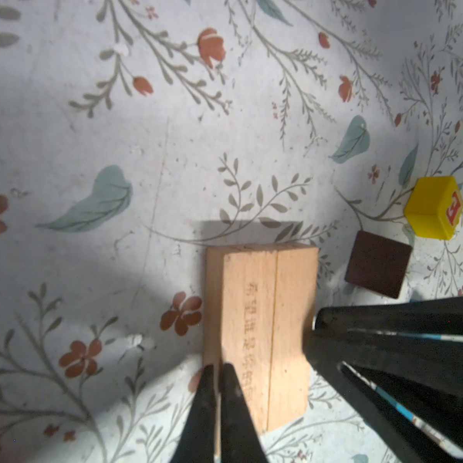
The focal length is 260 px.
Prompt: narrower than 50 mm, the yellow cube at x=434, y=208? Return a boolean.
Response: true

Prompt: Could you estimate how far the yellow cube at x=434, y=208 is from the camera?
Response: 16.0 cm

